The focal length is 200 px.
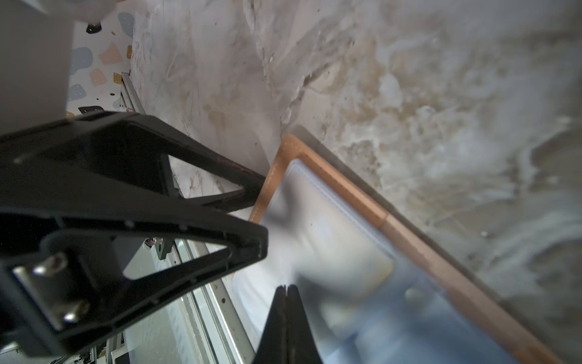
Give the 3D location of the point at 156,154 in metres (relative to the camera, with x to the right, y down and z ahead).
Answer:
(-0.070, -0.013, 0.109)

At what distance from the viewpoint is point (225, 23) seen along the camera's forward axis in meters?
0.154

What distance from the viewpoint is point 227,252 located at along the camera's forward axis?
0.272 ft

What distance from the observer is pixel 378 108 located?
0.264 ft

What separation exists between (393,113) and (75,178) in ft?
0.350

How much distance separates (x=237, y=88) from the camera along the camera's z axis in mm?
147

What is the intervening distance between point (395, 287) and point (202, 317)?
7.77 inches

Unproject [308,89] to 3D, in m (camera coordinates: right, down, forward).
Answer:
(0.011, -0.043, 0.103)

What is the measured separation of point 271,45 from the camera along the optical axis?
0.121m

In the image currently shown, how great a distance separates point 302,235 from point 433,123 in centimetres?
6.7

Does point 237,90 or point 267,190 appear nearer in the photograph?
point 267,190

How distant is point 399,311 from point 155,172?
12.9 cm

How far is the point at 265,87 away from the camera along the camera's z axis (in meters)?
0.125

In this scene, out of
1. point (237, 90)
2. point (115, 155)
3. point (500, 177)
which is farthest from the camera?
point (237, 90)

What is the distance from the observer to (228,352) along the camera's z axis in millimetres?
165

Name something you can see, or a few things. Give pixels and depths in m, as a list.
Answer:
- sleeves (330, 236): 0.088 m

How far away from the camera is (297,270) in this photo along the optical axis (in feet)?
0.330

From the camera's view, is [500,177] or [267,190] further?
[267,190]
